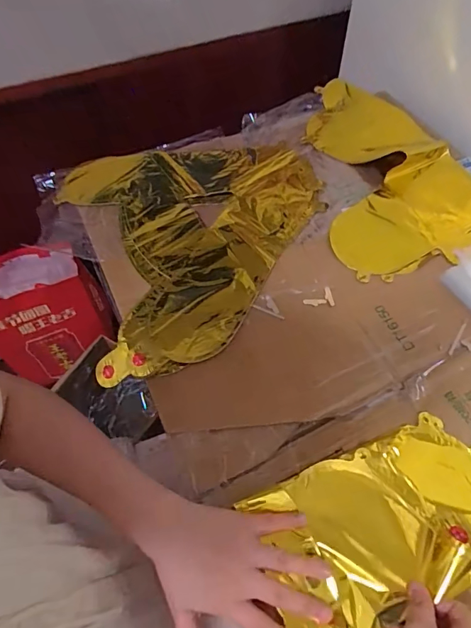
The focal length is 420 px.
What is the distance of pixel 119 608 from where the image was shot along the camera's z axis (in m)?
0.37

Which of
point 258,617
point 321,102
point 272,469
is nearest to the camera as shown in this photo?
point 258,617

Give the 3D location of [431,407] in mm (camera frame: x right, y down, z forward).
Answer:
(203, 97, 433)

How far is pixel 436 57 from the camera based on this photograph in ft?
2.62

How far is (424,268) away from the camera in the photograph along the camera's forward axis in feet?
1.75

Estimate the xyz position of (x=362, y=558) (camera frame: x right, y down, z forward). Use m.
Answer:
(0.109, 0.210, 0.359)

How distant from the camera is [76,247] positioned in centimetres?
55.3

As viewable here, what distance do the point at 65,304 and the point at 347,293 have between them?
30.95 inches

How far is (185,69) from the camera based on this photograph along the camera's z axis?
0.92m

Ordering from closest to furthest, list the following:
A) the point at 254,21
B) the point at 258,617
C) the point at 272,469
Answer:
the point at 258,617 → the point at 272,469 → the point at 254,21

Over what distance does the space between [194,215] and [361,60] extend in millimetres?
596

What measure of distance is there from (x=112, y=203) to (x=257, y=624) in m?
0.54

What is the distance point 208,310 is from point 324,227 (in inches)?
8.06

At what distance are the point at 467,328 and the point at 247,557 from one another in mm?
348

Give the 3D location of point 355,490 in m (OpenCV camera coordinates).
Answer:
(0.109, 0.161, 0.383)

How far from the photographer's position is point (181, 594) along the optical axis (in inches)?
13.63

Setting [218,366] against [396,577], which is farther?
[218,366]

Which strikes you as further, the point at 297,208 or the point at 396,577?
the point at 297,208

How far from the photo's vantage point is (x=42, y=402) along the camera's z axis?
1.245 ft

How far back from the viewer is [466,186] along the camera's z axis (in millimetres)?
676

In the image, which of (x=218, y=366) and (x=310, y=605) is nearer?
(x=310, y=605)

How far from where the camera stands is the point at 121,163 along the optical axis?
66.9 cm

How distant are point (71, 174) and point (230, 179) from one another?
0.27m
